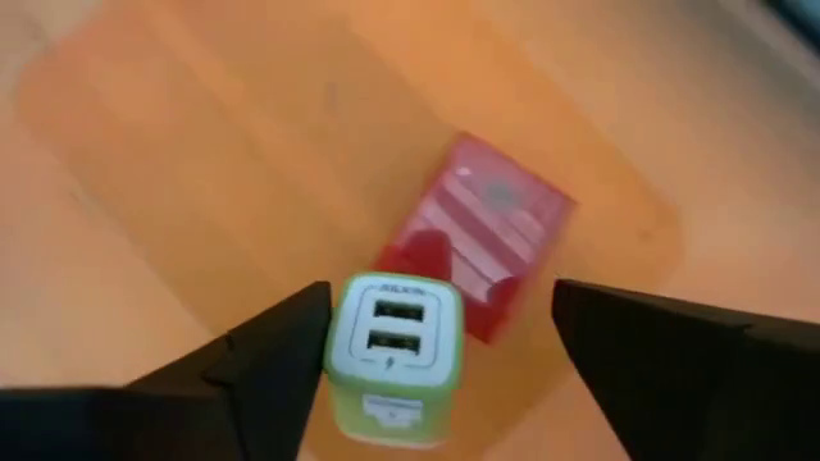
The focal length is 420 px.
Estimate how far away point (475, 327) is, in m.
0.137
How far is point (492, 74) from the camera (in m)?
0.168
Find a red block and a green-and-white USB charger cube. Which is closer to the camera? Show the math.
Red block: pixel (493, 237), depth: about 13.8 cm
Green-and-white USB charger cube: pixel (387, 352), depth: about 9.1 cm
Depths: 9.1 < 13.8
Closer: green-and-white USB charger cube
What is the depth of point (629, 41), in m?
0.169
